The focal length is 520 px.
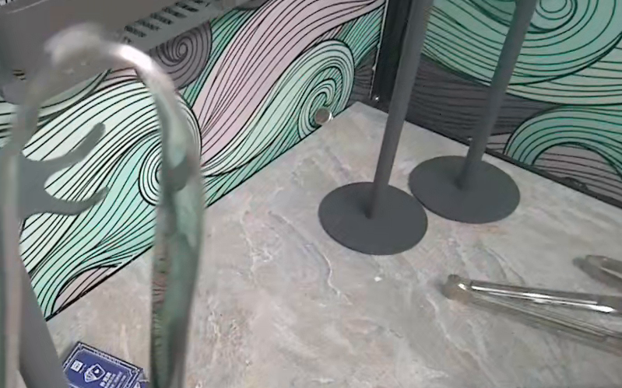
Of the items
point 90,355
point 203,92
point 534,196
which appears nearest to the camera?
point 90,355

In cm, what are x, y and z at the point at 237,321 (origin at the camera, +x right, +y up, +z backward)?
(-9.2, -14.8, -63.2)

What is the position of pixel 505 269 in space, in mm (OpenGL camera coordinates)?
(228, -94, -736)

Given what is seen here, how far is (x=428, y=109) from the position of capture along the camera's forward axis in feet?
3.38

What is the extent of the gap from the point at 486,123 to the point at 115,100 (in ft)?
1.58

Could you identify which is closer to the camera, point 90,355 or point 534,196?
point 90,355

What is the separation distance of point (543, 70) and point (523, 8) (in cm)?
23.5

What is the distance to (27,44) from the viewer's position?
0.32 meters

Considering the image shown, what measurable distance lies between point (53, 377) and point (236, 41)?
579mm

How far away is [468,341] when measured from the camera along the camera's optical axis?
25.48 inches

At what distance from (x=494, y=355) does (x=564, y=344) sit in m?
0.08

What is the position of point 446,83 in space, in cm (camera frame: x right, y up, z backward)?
(20.6, 16.5, -99.7)

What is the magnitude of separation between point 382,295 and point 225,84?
0.34 meters

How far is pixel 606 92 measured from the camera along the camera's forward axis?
0.87m

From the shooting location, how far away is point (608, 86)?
87.1cm

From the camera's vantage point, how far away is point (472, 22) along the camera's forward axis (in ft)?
3.07

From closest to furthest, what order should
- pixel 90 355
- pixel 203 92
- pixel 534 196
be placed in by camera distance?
1. pixel 90 355
2. pixel 203 92
3. pixel 534 196

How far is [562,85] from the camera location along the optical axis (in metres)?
0.90

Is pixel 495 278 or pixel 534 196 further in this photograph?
pixel 534 196

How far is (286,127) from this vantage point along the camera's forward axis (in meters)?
0.89

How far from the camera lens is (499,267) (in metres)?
0.74

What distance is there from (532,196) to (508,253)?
12.1 cm
